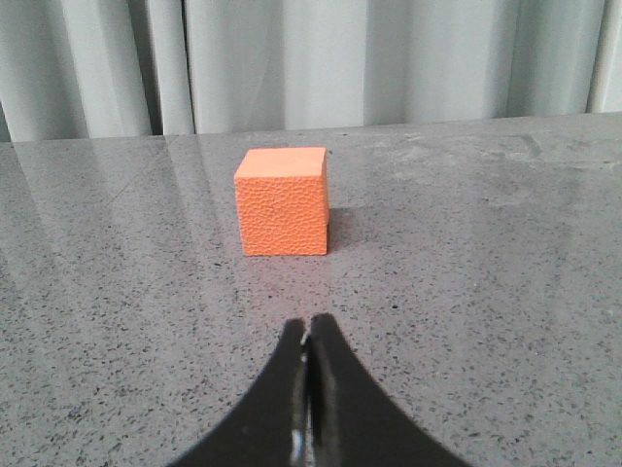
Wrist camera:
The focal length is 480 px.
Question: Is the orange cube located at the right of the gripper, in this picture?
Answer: no

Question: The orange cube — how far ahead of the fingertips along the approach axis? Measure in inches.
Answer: 8.1

